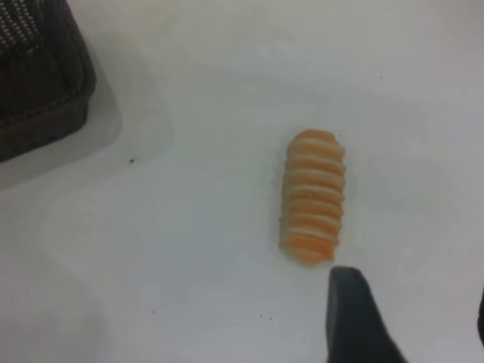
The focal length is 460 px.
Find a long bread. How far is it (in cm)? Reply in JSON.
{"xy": [311, 195], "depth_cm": 46.7}
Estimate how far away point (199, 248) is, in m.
0.491
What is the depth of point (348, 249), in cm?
48.5
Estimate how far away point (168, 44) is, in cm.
60.5
